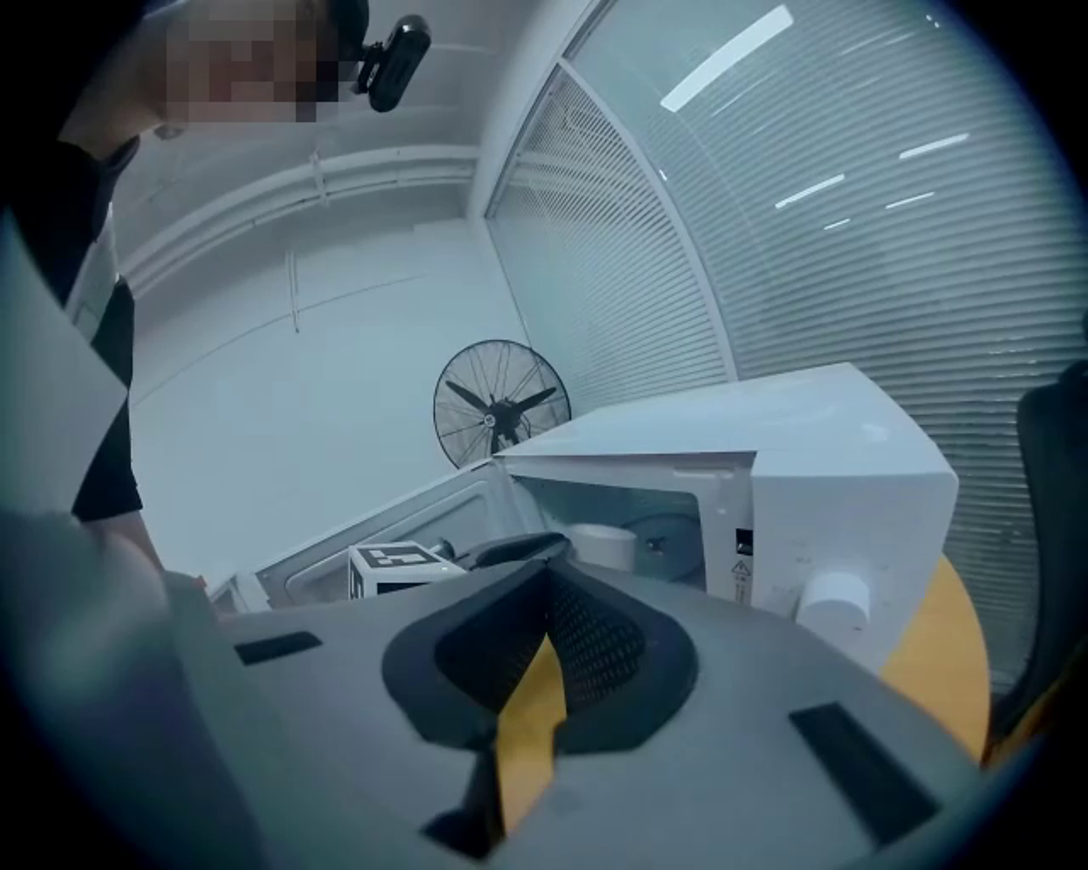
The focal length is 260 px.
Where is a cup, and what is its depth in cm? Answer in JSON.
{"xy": [604, 549], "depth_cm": 24.2}
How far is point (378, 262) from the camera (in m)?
1.358
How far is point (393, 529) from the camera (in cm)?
27.6
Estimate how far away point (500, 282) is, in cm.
150.1
